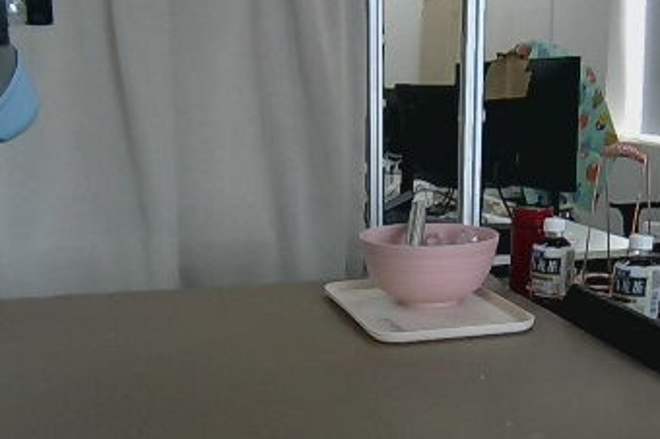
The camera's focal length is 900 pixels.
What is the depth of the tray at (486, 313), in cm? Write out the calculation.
Real span ≈ 24.7 cm
Edge pixels: (344, 309), (532, 322)
Apparent span = sqrt((532 - 344)^2 + (322 - 309)^2) = 188 px
Distance = focal length * real span / apparent span = 900 * 24.7 / 188 = 118.2 cm
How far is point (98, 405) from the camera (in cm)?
87.7
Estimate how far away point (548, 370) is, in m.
0.979
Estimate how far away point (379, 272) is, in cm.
123.5
